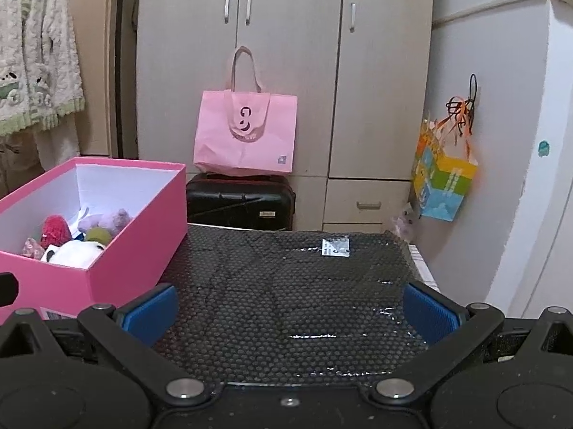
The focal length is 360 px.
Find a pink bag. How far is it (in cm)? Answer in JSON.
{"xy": [245, 132], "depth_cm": 110.0}
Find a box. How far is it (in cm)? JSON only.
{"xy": [99, 184], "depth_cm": 51.8}
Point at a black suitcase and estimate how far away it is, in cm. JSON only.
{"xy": [261, 203], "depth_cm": 107.9}
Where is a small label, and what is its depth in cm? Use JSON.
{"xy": [337, 246], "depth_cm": 52.5}
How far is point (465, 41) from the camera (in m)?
0.94
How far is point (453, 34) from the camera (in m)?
1.02
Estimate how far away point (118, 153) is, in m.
1.36
